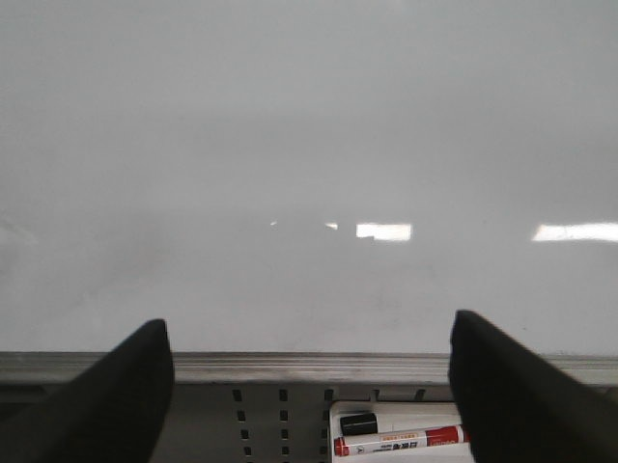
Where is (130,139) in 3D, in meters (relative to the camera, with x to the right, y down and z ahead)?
(-0.108, -0.049, 0.281)

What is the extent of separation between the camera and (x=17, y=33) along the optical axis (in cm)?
27.4

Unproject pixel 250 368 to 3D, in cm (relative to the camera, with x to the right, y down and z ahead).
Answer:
(-3.8, 9.0, 29.0)

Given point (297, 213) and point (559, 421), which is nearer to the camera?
point (559, 421)

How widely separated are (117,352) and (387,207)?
212 millimetres

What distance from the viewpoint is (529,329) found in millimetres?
292

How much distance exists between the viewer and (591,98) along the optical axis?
0.926 feet

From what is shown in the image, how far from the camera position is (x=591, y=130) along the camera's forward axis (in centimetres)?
28.4

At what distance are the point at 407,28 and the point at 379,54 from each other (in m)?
0.021

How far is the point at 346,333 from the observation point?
11.46 inches

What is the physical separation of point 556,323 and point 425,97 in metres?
0.159

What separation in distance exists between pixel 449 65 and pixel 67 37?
0.730ft

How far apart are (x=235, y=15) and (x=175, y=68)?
0.046 m

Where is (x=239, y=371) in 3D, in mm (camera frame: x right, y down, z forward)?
(-45, 92, 289)

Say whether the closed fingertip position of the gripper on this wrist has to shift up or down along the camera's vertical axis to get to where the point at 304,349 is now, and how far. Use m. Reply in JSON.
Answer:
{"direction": "down", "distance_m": 0.047}

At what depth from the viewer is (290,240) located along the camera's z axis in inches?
11.28

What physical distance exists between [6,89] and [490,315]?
0.318 m

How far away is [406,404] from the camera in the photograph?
41.5 centimetres

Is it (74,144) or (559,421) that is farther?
(74,144)

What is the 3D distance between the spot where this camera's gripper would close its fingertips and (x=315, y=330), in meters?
0.177

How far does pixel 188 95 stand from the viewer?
27.9cm

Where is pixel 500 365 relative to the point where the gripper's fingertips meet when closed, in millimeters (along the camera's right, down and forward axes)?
(35, -5, -28)

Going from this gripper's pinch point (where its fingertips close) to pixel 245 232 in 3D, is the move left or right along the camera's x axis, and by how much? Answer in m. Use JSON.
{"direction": "left", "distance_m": 0.041}

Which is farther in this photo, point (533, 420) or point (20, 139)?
point (20, 139)

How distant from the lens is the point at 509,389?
0.284 feet
